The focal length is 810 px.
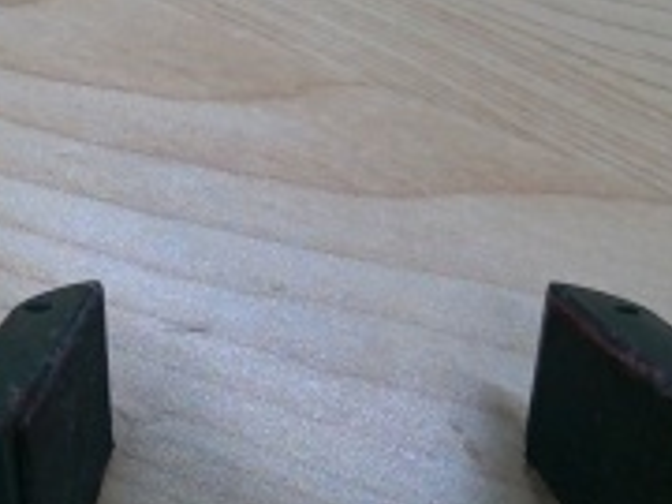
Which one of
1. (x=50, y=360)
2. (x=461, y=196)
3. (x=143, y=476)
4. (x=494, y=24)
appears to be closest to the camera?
(x=50, y=360)

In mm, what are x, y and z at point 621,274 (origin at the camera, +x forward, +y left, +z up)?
(130, -43, -4)

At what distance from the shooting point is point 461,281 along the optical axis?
0.13 meters

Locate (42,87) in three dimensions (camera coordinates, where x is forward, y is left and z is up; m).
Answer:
(0.140, 0.051, 0.029)

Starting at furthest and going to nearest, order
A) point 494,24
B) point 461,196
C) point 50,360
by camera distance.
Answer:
point 494,24 → point 461,196 → point 50,360

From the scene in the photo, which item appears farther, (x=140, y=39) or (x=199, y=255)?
(x=140, y=39)

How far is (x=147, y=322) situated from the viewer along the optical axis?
117mm

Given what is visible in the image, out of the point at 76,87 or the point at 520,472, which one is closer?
the point at 520,472

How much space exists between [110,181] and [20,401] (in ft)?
0.23

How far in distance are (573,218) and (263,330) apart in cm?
5.3

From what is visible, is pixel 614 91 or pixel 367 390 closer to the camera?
pixel 367 390

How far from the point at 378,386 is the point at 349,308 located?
1.3cm

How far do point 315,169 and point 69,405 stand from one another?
69 mm

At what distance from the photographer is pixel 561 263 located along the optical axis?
130mm

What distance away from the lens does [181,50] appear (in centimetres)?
14.7

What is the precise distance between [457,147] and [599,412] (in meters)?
0.07

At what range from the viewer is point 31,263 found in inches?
4.76

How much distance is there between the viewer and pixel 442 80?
14.9cm

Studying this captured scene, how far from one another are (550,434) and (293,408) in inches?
1.34

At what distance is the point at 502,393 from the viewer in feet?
0.38

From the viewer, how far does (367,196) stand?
13.3 cm

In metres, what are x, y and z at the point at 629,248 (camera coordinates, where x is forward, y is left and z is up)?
(0.133, -0.045, 0.000)

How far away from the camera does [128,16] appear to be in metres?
0.15
